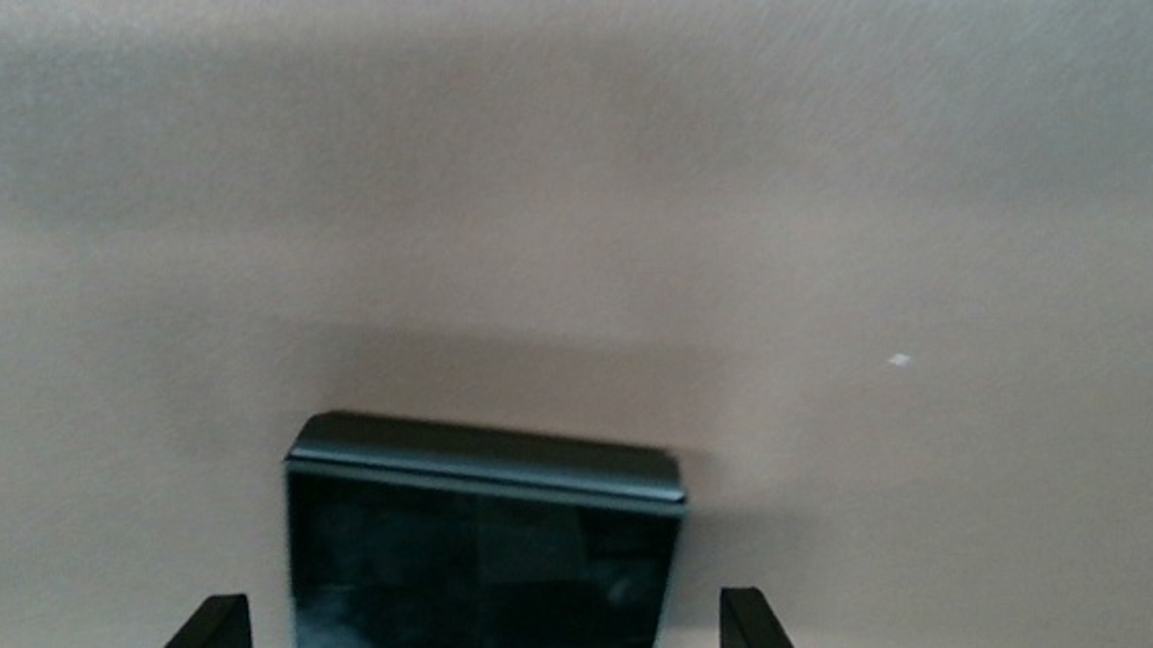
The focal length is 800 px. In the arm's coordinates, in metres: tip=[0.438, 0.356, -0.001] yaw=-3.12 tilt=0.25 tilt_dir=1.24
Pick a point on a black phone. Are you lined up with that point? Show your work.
Black phone: pixel (484, 529)
Spot straight below the gripper: (486, 605)
Offset right in the picture: about 0.003 m
Offset up in the picture: about 0.027 m
Picture right, in the arm's axes = (cos(yaw), sin(yaw)) = (cos(-3.12), sin(-3.12)) = (-1.000, -0.022)
Picture up, in the arm's axes = (-sin(yaw), cos(yaw)) = (0.022, -1.000)
Move = offset right * picture right + offset up * picture up = 0.003 * (-1.000, -0.022) + 0.027 * (0.022, -1.000) = (-0.002, -0.027) m
Goal = tip + move = (0.438, 0.356) + (-0.002, -0.027) = (0.436, 0.329) m
Distance to move = sqrt((-0.002)^2 + (-0.027)^2) = 0.027 m
Lined up (within 0.02 m)? 0.027 >= 0.02, so no
